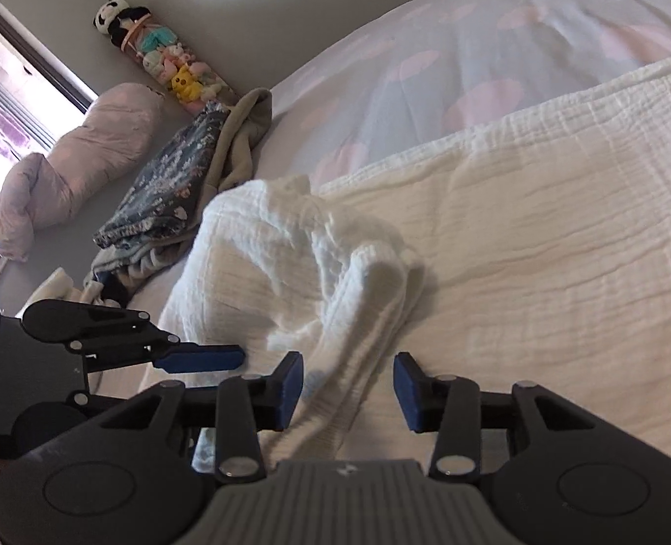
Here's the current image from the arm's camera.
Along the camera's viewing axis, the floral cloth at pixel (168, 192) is 47.9 cm out.
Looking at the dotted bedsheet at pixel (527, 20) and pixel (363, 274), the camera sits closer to pixel (363, 274).
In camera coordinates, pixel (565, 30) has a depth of 24.1 cm.
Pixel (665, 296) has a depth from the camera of 10.3 cm.
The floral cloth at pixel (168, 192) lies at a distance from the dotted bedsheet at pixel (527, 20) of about 51.1 cm.
